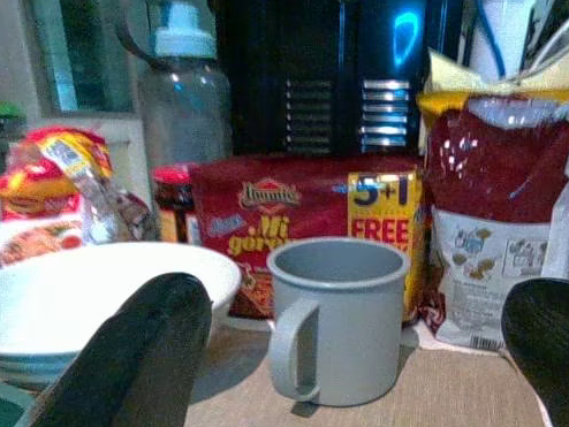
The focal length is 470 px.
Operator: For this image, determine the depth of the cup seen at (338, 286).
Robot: 23.6 cm
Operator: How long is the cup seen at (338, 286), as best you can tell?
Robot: 10.6 cm
